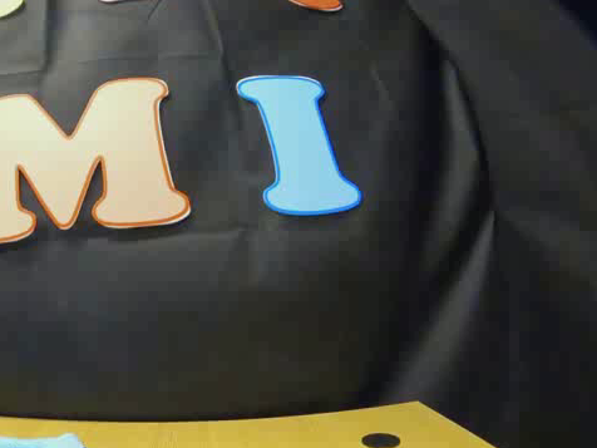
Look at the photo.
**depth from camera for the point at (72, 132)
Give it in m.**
Approximately 0.57 meters.

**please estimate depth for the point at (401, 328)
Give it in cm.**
Approximately 68 centimeters.

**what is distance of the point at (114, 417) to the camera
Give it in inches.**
Approximately 20 inches.

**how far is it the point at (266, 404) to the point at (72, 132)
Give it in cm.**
Approximately 59 centimeters.

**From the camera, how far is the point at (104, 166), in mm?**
Approximately 568 millimeters.

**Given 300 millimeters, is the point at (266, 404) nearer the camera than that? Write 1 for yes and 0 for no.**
0

